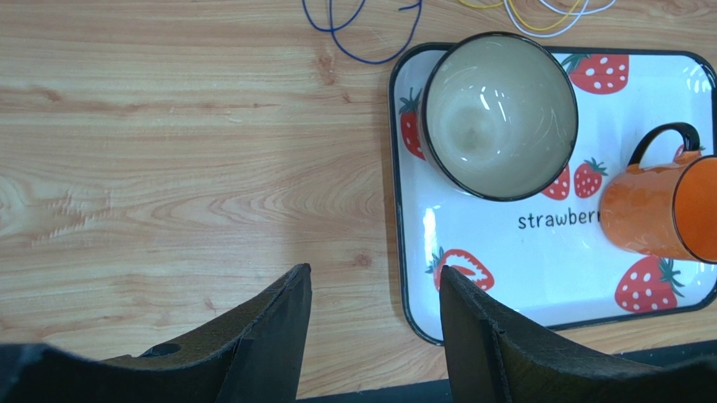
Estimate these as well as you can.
1. The mug near (661, 221) closer than 20 inches to the fingertips?
yes
2. Tell me how much farther the gripper must advance to line up with the tray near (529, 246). Use inches. Tell me briefly.
About 6.0 inches along the axis.
3. Is the tray found on the right side of the jaws from the camera's view?
yes
